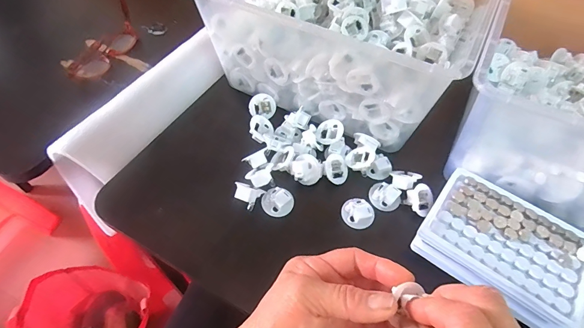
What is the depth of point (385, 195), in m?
0.352
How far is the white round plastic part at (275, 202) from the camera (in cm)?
35.1
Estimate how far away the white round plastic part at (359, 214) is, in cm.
34.6
